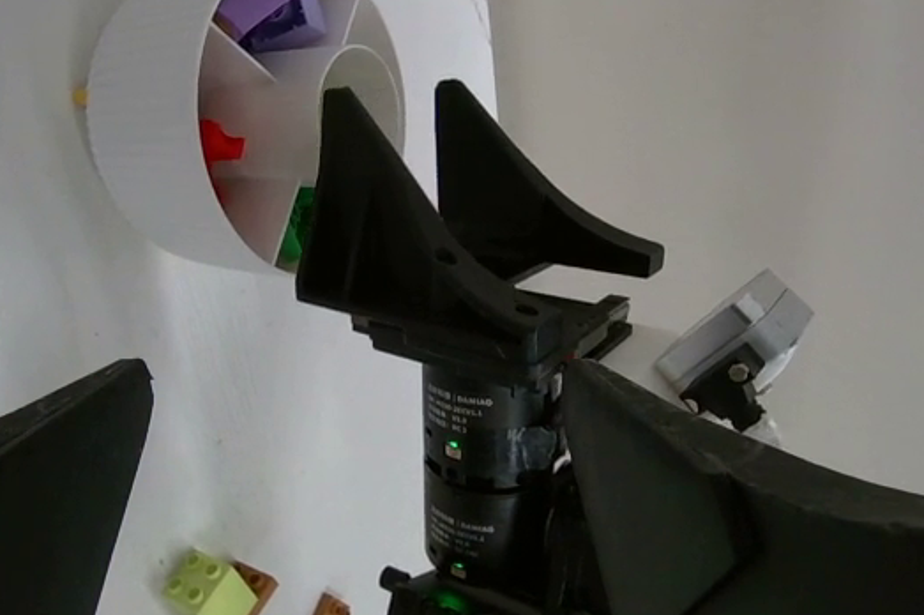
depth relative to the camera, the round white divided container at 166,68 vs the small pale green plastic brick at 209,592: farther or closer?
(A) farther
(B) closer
B

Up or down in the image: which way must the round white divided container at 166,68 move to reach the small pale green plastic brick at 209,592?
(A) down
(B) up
A

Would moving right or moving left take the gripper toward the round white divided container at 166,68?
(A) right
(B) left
B

